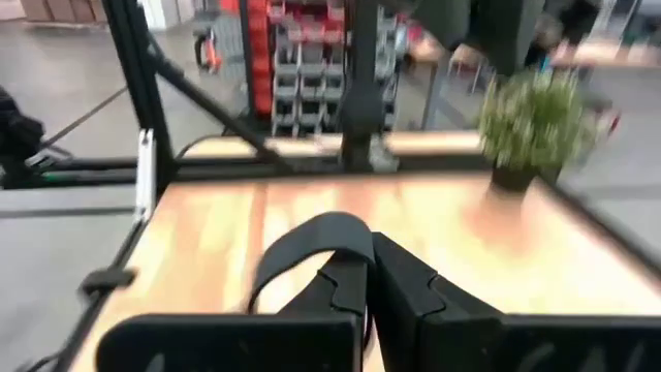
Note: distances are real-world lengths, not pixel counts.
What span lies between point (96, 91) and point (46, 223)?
2.215m

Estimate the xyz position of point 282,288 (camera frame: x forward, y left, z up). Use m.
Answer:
(0.426, 0.063, -0.129)

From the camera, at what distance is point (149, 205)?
1.763ft

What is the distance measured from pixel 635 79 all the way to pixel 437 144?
5.853m

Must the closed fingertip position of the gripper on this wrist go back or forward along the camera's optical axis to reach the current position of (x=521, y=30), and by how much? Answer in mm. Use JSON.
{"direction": "forward", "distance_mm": 56}

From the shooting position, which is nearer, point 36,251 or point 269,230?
point 269,230

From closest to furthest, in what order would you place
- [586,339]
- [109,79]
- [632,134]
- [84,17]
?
[586,339] → [632,134] → [109,79] → [84,17]

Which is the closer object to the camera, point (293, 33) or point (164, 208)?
point (164, 208)

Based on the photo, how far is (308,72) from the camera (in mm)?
2087

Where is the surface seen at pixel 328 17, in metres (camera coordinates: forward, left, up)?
(2.049, 0.019, 1.056)

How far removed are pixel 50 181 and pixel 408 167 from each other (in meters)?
0.661

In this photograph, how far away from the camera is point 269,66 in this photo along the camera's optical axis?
7.675 feet

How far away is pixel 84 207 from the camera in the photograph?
73.77 inches

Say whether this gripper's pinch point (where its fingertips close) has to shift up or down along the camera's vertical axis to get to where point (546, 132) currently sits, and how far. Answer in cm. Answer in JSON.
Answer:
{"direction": "up", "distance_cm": 10.3}

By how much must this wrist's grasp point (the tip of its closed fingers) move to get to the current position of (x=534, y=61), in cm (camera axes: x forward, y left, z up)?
(12.2, -13.1, 10.7)

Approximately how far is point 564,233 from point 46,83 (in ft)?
15.438

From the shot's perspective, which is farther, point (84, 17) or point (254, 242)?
point (84, 17)

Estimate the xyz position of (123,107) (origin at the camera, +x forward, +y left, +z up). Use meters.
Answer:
(3.049, 1.924, 0.739)

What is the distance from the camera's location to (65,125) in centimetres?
267.8

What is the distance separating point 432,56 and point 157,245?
2091mm

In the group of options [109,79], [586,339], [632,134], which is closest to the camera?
[586,339]

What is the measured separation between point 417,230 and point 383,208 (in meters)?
0.075

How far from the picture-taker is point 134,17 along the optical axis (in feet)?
1.533

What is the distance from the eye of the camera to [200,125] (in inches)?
105.78

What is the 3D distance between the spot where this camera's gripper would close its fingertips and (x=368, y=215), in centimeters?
45.6

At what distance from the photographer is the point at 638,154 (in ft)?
8.917

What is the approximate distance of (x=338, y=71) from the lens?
210.5 centimetres
